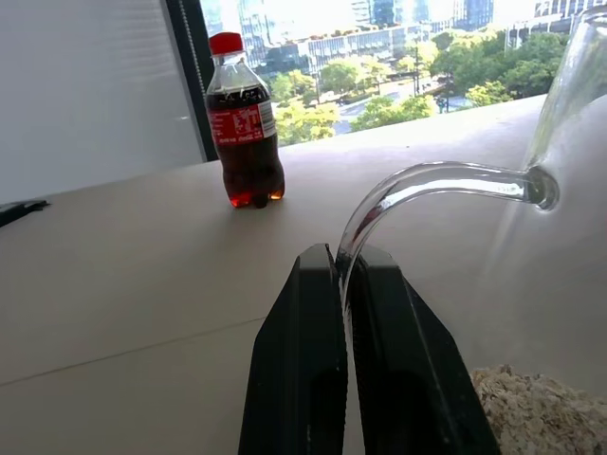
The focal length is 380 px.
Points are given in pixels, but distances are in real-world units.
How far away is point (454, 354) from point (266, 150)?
299mm

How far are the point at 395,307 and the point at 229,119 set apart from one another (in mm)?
290

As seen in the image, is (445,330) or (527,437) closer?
(445,330)

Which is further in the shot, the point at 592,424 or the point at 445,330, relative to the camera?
the point at 592,424

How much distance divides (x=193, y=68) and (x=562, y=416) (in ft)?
2.40

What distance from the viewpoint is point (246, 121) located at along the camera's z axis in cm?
32.5

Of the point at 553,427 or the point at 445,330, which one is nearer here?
the point at 445,330

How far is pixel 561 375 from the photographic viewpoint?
5.58 inches

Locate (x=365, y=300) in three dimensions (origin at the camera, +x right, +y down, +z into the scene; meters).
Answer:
(0.011, 0.014, 0.071)

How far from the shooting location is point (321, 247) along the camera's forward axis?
85 millimetres

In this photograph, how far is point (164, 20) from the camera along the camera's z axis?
69.1cm

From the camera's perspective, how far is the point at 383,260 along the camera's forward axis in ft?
0.26

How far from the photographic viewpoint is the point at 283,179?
368 mm

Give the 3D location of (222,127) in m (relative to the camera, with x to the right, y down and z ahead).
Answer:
(-0.074, -0.089, 0.327)

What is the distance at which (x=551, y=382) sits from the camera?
0.457 feet

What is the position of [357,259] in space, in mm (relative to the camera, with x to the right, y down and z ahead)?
(11, 7, 82)

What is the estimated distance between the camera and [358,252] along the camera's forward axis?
8.3cm

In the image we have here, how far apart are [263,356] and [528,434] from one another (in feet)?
0.36

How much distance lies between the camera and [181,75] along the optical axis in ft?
2.35

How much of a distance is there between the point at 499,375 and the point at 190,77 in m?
0.71

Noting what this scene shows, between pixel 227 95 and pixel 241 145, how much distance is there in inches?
1.73
